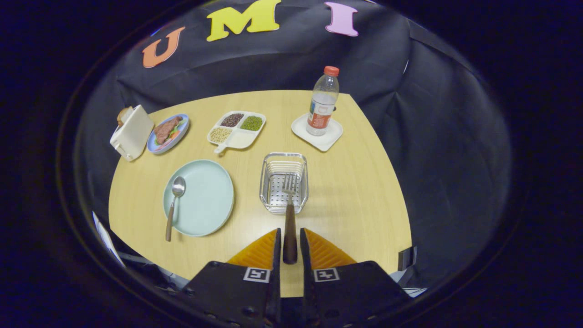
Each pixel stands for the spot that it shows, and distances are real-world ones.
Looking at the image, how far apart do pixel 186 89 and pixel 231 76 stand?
0.273 metres

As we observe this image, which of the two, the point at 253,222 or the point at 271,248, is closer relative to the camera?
the point at 271,248

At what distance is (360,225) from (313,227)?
0.104 metres

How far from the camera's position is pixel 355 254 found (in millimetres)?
224

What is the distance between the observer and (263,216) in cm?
27.5

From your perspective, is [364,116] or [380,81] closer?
[364,116]

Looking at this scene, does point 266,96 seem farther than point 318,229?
Yes

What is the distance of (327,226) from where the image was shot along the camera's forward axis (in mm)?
265

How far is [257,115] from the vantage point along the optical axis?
0.437 metres

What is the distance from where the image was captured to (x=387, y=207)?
0.944ft

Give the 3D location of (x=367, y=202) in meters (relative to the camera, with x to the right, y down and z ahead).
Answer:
(0.164, 0.094, 0.296)

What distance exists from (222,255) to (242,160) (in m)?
0.262

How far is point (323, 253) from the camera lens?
0.297 feet

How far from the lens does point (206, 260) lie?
196mm

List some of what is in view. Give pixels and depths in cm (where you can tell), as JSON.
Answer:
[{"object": "wire cutlery holder", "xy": [283, 182]}, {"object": "bottle", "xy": [322, 102], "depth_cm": 29.2}, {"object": "table", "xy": [360, 205], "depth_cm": 29.3}, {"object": "pale plate", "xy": [212, 200], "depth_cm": 27.9}]

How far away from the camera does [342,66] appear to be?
517 millimetres

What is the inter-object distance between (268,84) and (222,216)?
26.33 inches

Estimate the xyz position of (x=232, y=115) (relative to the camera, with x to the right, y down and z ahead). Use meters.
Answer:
(-0.212, -0.195, 0.432)
